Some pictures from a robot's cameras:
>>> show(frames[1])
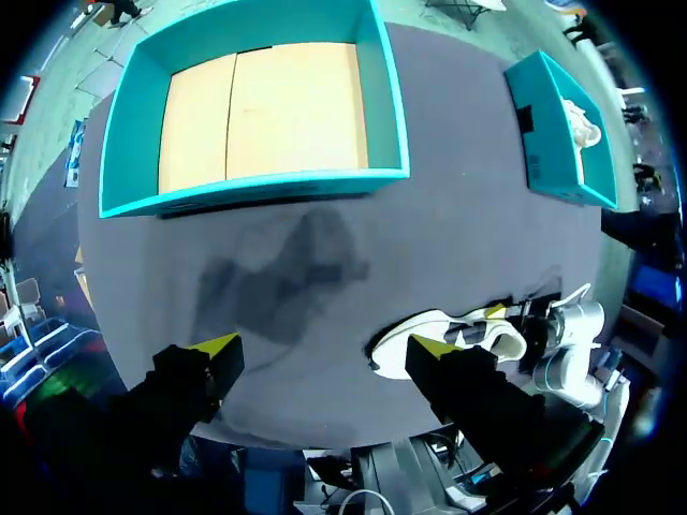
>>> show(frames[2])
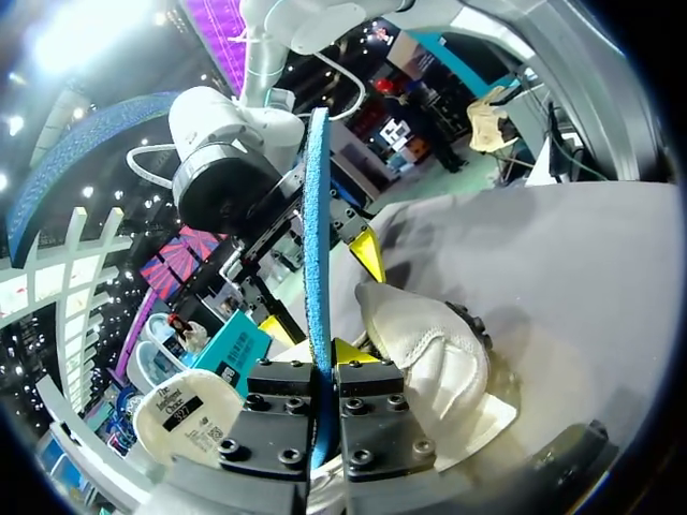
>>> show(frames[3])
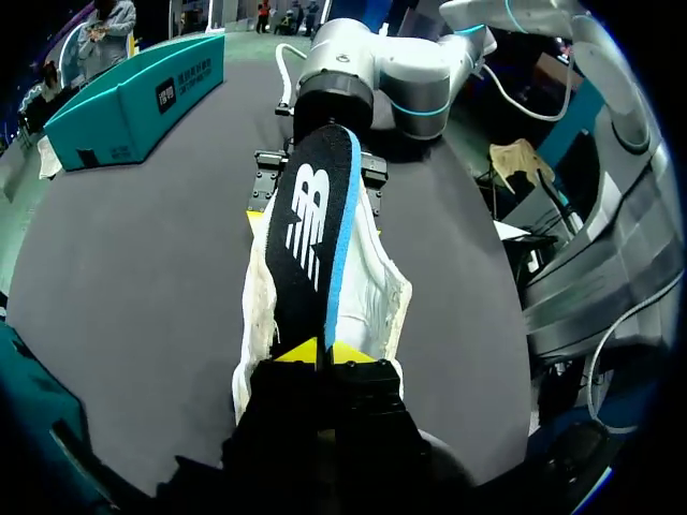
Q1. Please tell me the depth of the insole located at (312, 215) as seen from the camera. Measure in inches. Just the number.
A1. 4.8

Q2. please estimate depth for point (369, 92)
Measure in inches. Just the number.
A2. 6.3

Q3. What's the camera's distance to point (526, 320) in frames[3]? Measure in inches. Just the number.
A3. 18.7

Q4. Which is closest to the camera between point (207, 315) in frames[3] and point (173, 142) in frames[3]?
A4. point (207, 315) in frames[3]

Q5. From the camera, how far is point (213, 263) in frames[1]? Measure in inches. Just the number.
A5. 13.0

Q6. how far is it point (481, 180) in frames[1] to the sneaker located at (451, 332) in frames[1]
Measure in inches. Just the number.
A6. 10.6

